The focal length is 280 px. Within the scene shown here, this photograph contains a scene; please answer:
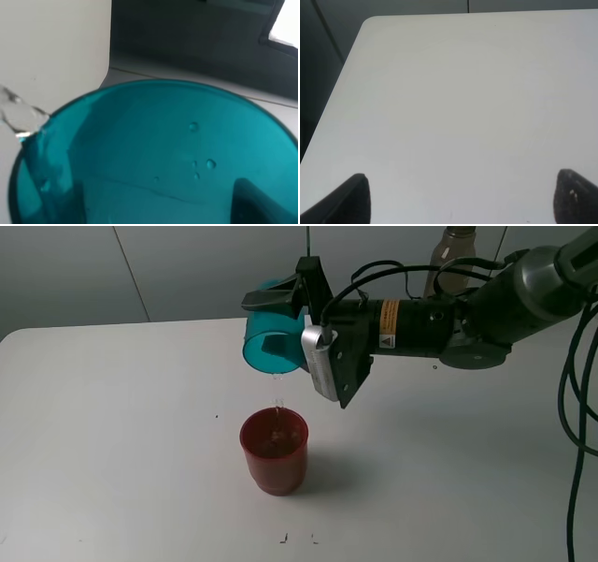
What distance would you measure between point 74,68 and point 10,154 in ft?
0.609

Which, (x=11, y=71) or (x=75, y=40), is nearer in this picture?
(x=11, y=71)

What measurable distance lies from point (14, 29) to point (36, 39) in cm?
4.3

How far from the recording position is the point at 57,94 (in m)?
0.429

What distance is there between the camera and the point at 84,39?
1.603 ft

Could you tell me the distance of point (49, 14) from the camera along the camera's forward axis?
36.5cm

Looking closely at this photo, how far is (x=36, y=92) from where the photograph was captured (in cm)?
37.1

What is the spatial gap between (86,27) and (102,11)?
0.082 m

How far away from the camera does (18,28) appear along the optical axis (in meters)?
0.308

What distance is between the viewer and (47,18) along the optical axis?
36.3 cm

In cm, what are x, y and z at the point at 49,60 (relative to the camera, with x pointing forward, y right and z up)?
(38.6, -13.6, 7.1)

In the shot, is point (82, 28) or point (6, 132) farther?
point (82, 28)

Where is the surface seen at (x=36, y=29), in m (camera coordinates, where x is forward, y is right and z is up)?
(0.342, -0.136, 0.100)

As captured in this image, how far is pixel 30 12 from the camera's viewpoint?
323 millimetres

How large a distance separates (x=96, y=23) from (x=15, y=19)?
0.242 meters

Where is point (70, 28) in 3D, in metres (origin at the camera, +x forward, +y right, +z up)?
(0.429, -0.119, 0.126)

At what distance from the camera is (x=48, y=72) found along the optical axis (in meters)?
0.391

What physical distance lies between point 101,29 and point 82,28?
0.303 ft

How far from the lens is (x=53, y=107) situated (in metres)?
0.427

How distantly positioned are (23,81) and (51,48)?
71 millimetres

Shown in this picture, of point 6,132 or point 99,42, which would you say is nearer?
point 6,132
